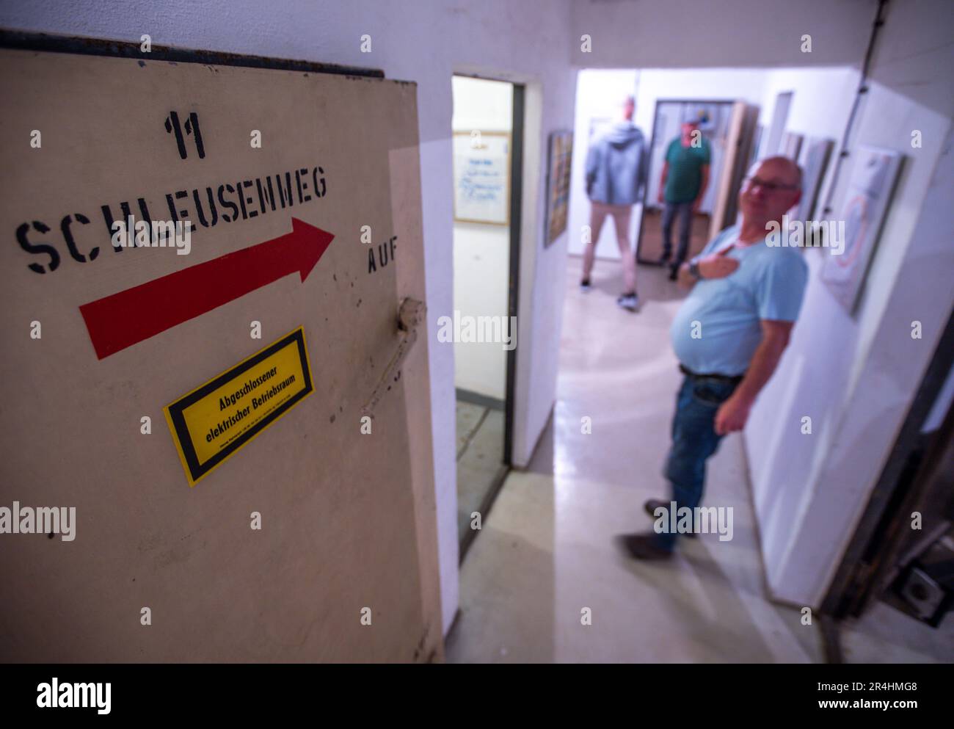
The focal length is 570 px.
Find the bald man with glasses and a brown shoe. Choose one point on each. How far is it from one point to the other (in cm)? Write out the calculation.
Bald man with glasses: at (726, 340), depth ~ 200.8 cm
Brown shoe: at (642, 547), depth ~ 240.7 cm
Difference across the image ~ 87.3 cm
Depth difference = 240.7 - 200.8 = 39.9 cm
Total distance = sqrt(difference across the image**2 + depth difference**2) = sqrt(87.3**2 + 39.9**2) = 96.0 cm
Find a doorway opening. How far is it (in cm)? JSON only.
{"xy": [486, 285], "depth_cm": 294.4}
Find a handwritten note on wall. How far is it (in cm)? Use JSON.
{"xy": [482, 178], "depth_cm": 269.2}
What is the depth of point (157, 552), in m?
0.988
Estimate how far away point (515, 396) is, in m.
2.670
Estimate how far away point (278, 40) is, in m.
1.065
